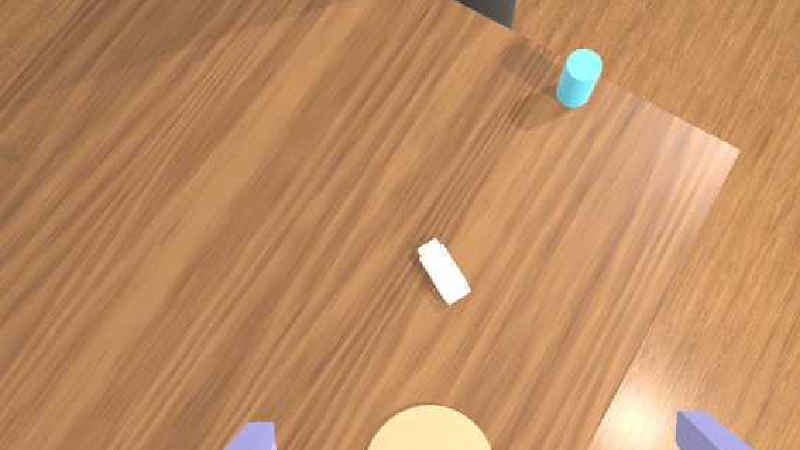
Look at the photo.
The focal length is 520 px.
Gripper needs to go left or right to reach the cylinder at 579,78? right
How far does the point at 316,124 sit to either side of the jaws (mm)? 104 millimeters left
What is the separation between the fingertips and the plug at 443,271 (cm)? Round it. 28 centimeters
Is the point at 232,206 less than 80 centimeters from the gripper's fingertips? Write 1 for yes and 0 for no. 1
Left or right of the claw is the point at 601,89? right
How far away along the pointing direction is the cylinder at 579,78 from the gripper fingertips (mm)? 292 millimeters
